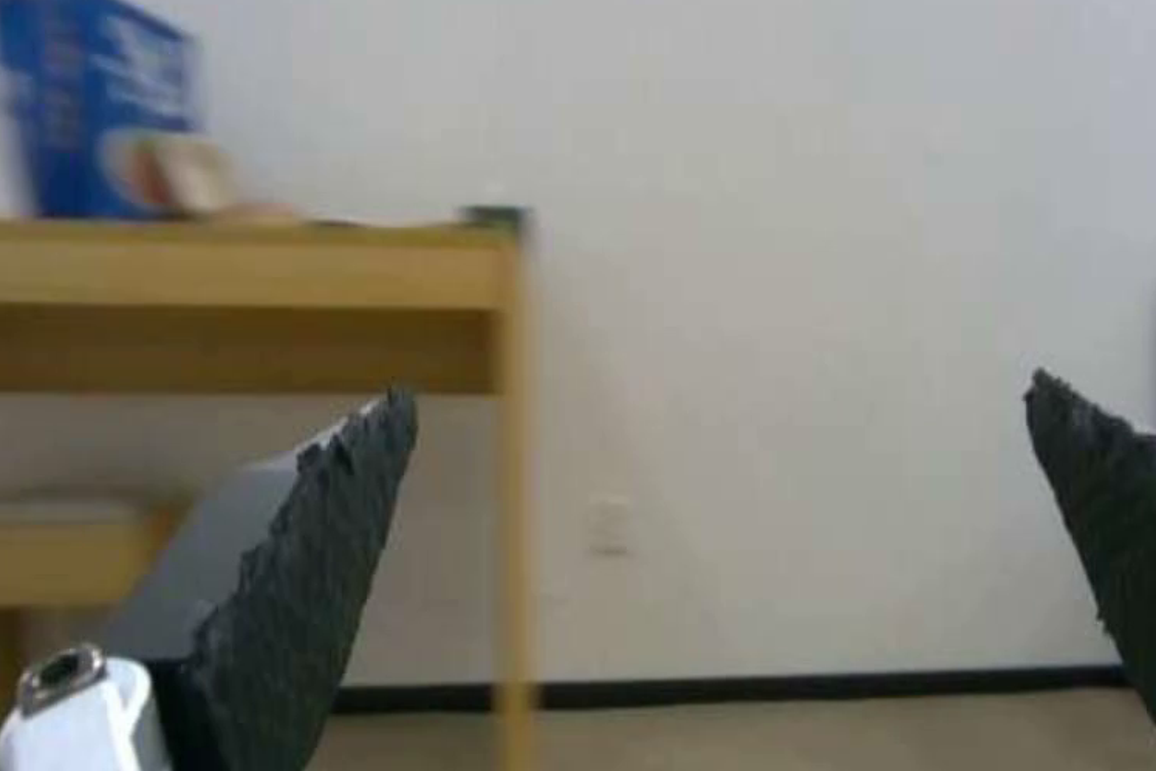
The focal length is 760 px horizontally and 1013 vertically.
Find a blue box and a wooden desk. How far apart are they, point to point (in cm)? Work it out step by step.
Blue box: pixel (92, 98), depth ≈ 130.3 cm
Wooden desk: pixel (231, 273), depth ≈ 127.0 cm
Difference in the image plane ≈ 35.0 cm
Depth difference = 130.3 − 127.0 = 3.3 cm
Straight-line distance = √(difference in the image plane² + depth difference²) = √(35.0² + 3.3²) = 35.2 cm
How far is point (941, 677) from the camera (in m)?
1.90
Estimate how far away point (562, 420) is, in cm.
182.4
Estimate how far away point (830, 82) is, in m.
1.84
